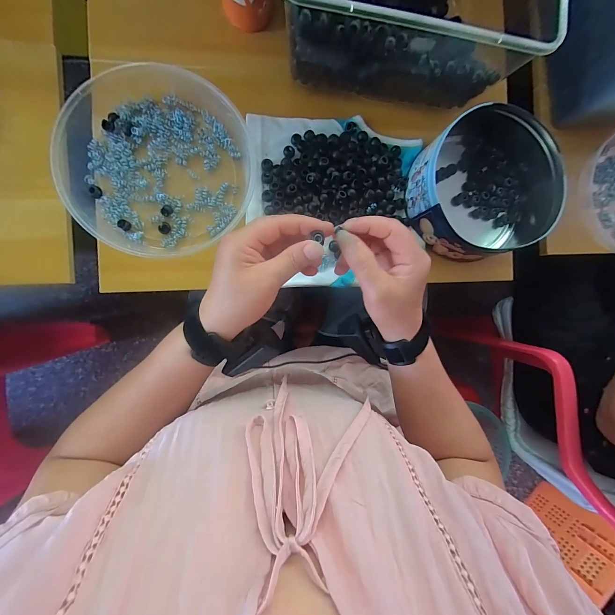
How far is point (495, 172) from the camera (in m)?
0.382
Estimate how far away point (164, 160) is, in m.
0.359
